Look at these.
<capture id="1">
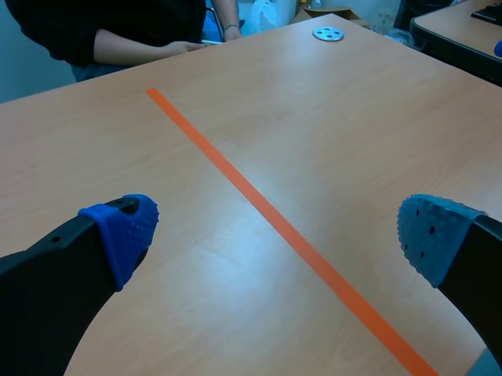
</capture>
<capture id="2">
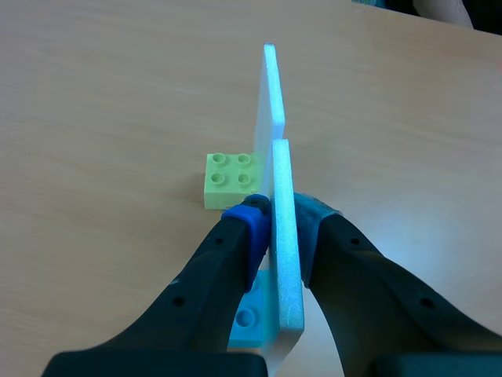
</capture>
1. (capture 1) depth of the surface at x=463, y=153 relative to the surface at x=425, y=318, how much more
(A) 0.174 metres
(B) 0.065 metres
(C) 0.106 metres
A
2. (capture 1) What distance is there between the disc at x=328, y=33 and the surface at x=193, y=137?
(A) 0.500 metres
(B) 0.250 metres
A
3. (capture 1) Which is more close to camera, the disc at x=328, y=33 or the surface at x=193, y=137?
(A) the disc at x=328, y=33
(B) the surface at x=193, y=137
B
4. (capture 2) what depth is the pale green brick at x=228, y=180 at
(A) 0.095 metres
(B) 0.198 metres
B
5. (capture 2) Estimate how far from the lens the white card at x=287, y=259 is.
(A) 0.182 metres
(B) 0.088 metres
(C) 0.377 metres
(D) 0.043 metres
B
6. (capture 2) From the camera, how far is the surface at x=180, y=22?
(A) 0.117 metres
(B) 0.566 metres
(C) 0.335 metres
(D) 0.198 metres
C
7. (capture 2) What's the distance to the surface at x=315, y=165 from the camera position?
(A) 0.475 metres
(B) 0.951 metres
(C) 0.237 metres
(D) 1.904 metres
C
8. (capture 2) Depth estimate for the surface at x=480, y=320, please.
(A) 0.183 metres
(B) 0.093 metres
A
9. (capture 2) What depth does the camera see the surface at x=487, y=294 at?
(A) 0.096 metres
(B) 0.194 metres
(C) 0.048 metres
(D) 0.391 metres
B
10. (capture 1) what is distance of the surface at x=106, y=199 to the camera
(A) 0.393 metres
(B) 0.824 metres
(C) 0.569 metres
A
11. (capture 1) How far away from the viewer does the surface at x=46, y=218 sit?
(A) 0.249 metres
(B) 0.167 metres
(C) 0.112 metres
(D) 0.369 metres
D
